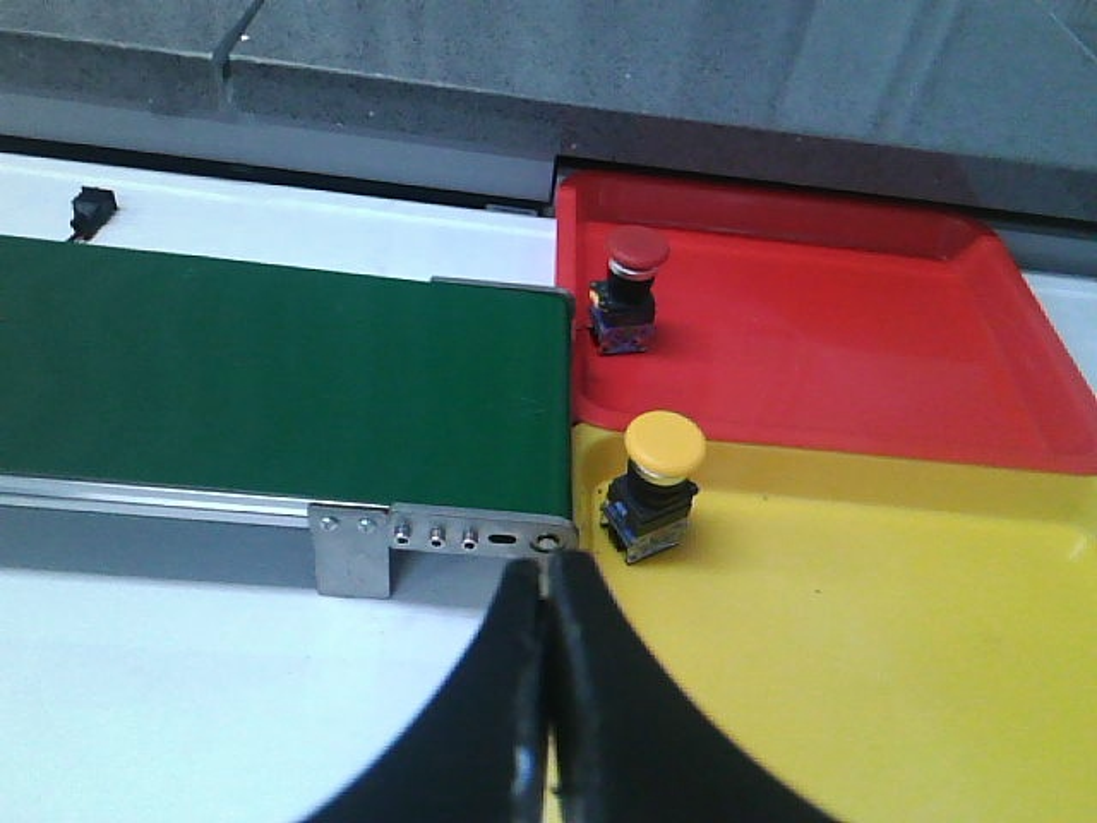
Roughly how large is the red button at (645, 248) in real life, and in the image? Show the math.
True size ≈ 3.4 cm
Opposite edges: (609, 248), (667, 248)
Size in the image = 667 - 609 = 58 px
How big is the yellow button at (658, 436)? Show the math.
True size ≈ 3.6 cm
Opposite edges: (639, 417), (692, 470)
Size in the image = √((692 - 639)² + (470 - 417)²) = 75 px
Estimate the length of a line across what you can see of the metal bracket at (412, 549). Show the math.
True size ≈ 11.4 cm
Opposite edges: (316, 551), (577, 546)
Size in the image = √((577 - 316)² + (551 - 546)²) = 261 px
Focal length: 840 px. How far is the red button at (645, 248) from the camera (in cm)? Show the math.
Depth = focal length × true size / size in the image = 840 × 3.4 / 58 = 49.2 cm
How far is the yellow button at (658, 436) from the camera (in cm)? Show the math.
Depth = focal length × true size / size in the image = 840 × 3.6 / 75 = 40.3 cm
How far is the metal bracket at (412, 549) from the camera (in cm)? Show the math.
Depth = focal length × true size / size in the image = 840 × 11.4 / 261 = 36.7 cm
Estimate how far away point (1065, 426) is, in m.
0.500
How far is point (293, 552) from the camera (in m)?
0.412
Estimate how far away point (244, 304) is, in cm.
42.6
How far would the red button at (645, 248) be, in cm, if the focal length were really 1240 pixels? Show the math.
Depth = focal length × true size / size in the image = 1240 × 3.4 / 58 = 72.7 cm
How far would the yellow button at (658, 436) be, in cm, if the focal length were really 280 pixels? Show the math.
Depth = focal length × true size / size in the image = 280 × 3.6 / 75 = 13.4 cm
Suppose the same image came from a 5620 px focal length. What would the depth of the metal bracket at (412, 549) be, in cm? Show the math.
Depth = focal length × true size / size in the image = 5620 × 11.4 / 261 = 245.5 cm
